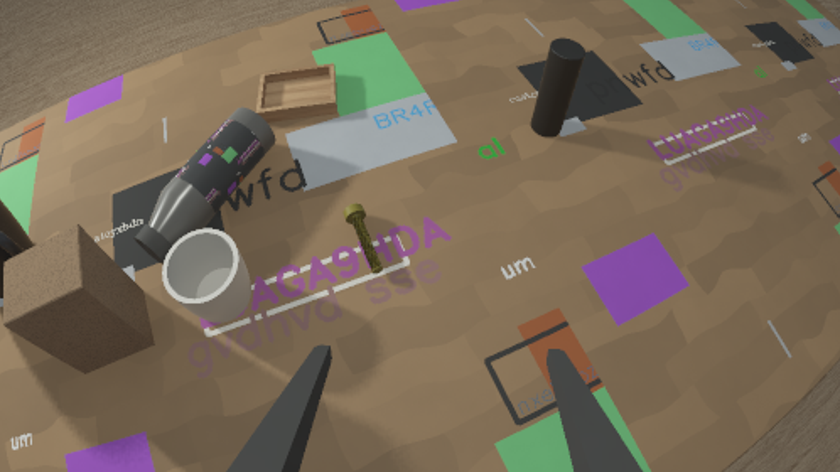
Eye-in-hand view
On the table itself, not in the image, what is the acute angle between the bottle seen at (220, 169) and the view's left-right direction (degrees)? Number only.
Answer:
63
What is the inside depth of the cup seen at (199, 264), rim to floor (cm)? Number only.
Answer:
4
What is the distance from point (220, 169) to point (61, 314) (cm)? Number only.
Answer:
16
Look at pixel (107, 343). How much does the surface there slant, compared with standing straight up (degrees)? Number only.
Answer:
0
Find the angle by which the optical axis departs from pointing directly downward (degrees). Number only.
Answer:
31
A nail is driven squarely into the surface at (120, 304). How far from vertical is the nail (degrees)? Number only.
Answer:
90
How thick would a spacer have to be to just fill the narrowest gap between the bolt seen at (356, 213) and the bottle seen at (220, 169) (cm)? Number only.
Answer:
8
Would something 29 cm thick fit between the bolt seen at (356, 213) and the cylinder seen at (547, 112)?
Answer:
No
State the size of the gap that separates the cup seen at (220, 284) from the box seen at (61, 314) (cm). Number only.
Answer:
3
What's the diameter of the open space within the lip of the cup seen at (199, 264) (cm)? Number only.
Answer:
5
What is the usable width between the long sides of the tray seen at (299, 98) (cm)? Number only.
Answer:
5
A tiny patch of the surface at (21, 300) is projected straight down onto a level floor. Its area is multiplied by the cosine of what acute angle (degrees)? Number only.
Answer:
0
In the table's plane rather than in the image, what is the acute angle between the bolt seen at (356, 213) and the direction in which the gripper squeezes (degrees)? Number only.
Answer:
66
